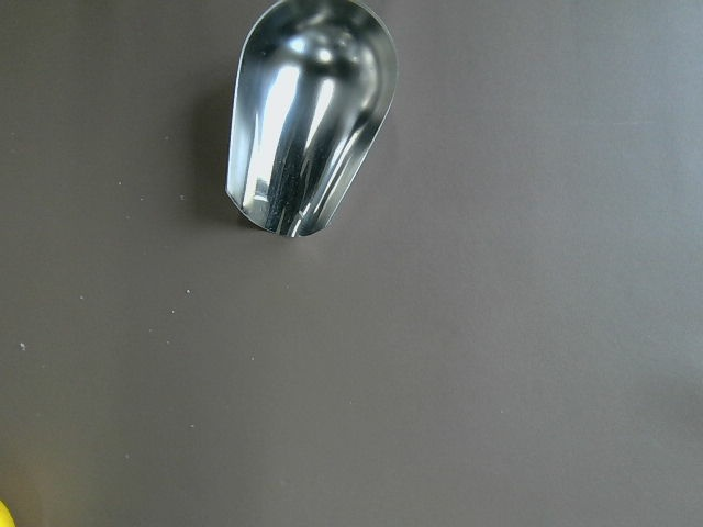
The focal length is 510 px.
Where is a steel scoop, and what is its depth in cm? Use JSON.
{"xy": [319, 65], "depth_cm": 32.9}
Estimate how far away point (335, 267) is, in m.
0.340
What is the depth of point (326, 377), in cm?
33.3
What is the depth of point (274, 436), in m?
0.329
